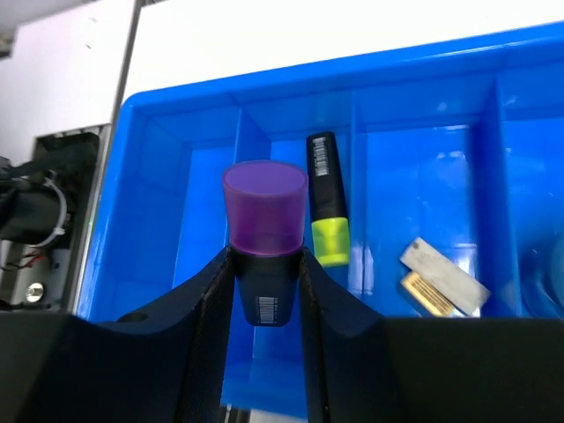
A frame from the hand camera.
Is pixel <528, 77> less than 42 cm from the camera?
Yep.

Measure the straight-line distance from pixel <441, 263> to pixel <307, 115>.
Roughly 13.7 cm.

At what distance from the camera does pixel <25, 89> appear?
Roughly 46.3 cm.

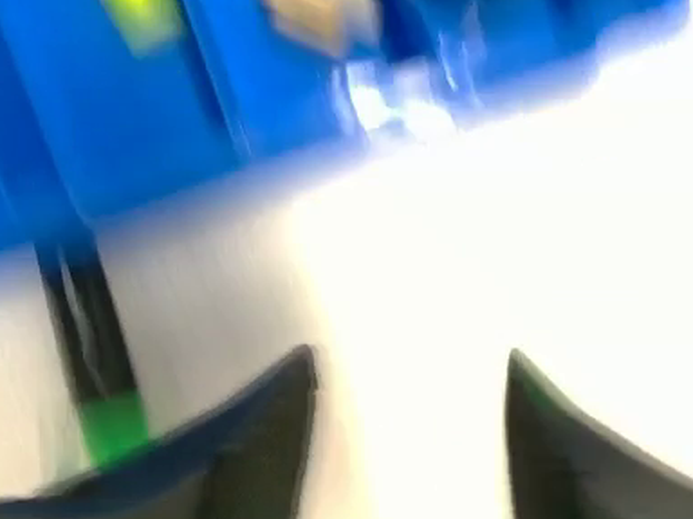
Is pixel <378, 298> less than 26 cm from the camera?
Nope.

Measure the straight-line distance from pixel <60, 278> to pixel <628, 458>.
Roughly 28.0 cm.

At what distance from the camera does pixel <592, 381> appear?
Roughly 32.9 cm.

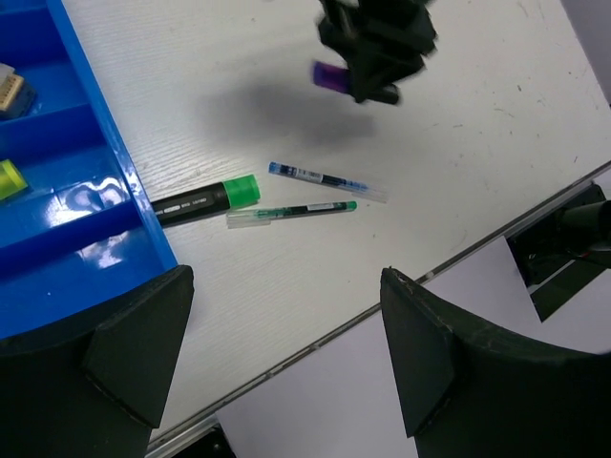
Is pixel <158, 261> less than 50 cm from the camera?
Yep.

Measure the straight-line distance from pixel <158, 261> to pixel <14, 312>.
Roughly 11.6 cm.

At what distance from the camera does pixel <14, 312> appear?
Roughly 30.0 cm.

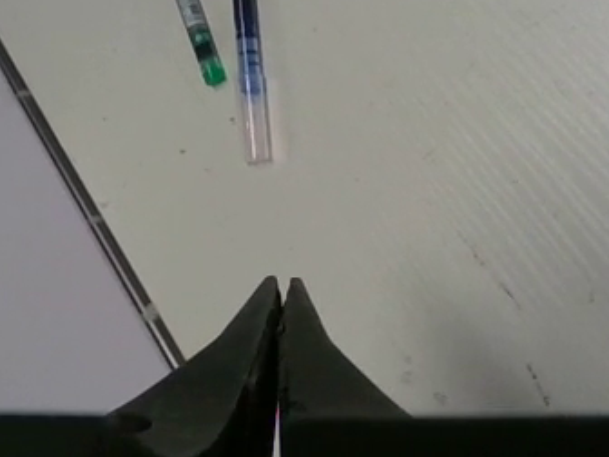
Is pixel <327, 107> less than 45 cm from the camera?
Yep.

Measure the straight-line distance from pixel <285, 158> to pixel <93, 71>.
Roughly 13.8 cm.

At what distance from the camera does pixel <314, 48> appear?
Roughly 31.0 cm.

